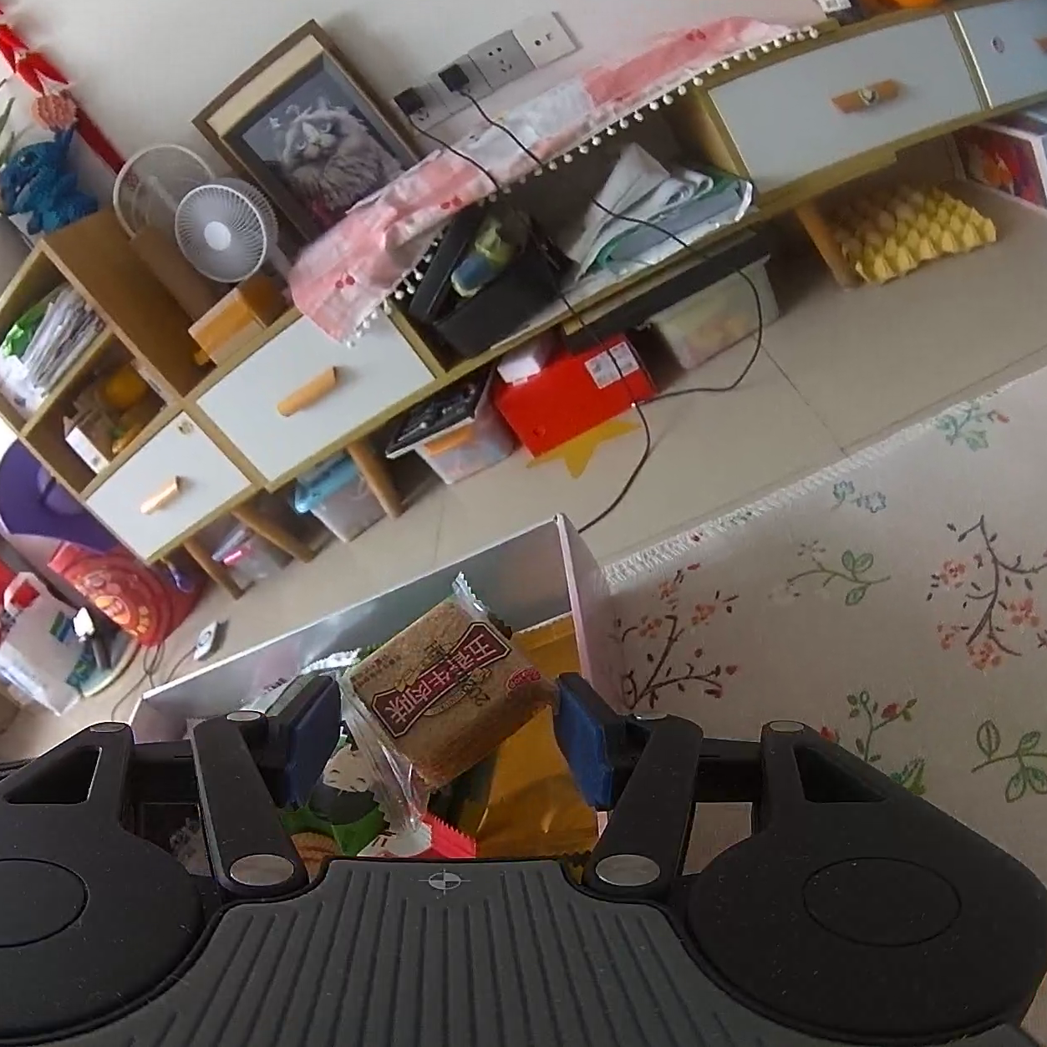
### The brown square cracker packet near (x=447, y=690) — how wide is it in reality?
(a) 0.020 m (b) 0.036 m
b

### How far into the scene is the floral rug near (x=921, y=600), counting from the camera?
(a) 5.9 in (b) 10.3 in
a

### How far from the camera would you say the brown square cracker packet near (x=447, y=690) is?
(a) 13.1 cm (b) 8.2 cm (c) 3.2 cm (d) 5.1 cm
a

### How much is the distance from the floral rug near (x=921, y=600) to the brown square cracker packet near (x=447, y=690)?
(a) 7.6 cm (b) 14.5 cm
b

